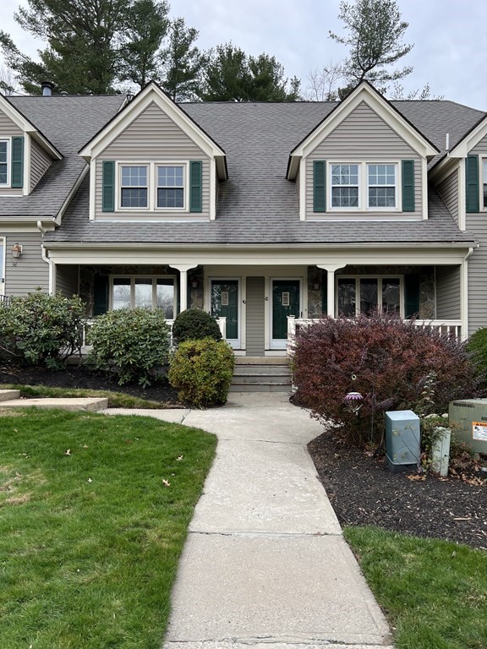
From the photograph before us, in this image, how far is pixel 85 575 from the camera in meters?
2.70

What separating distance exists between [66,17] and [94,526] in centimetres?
2793

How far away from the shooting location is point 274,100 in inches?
942

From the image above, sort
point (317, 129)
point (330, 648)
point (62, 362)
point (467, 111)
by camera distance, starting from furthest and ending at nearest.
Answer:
point (467, 111) > point (317, 129) > point (62, 362) > point (330, 648)

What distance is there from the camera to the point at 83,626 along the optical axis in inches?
88.2

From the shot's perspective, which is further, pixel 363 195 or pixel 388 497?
pixel 363 195

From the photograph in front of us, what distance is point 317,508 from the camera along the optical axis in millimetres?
3883

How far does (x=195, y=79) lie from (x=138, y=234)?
17.6m

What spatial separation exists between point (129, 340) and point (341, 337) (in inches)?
185

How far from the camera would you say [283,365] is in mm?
10742

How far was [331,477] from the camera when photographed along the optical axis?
461 cm

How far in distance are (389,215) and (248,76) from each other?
1646 centimetres

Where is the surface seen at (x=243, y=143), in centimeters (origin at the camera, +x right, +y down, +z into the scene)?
(-1, -561, 1475)

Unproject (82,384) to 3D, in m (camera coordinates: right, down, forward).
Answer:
(-3.02, 1.13, 8.92)

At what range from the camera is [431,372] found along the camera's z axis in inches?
193

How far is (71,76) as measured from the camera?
23.0 metres

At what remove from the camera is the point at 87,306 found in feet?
42.2

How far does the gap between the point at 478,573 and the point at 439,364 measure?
8.17ft

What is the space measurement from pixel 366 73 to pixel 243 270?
18253 millimetres

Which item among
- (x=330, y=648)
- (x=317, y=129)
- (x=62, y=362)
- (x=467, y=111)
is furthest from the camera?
(x=467, y=111)

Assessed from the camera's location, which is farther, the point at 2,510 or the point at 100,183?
the point at 100,183

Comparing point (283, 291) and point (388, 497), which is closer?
point (388, 497)

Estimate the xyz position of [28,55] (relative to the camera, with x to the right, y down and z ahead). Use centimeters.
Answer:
(-1095, -1370, 2423)
